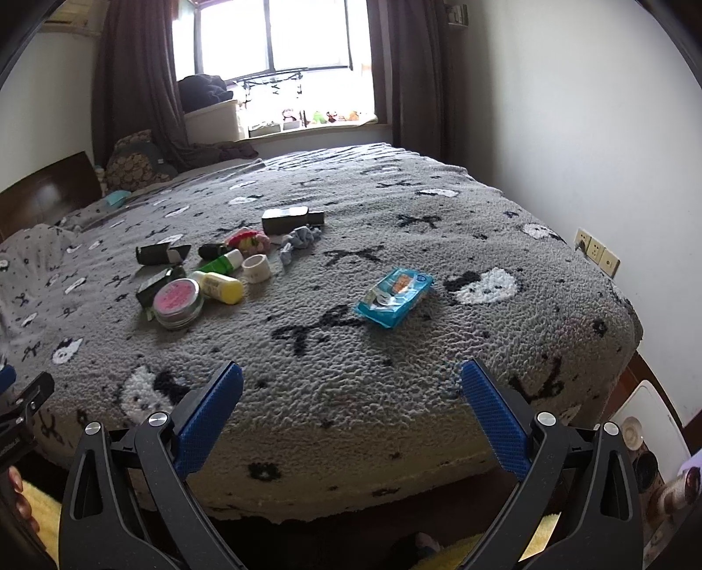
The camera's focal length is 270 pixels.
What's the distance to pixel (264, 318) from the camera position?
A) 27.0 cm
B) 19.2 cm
A
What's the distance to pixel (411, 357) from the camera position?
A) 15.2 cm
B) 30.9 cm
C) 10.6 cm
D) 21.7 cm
D
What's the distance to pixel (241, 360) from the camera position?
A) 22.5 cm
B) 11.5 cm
A
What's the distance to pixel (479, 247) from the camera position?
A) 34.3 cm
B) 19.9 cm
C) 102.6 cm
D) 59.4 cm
A
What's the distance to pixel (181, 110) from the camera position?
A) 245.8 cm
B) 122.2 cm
B
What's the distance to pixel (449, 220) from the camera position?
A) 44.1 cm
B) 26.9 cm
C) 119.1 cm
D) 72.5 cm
A
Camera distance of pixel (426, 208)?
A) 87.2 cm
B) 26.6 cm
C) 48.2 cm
C
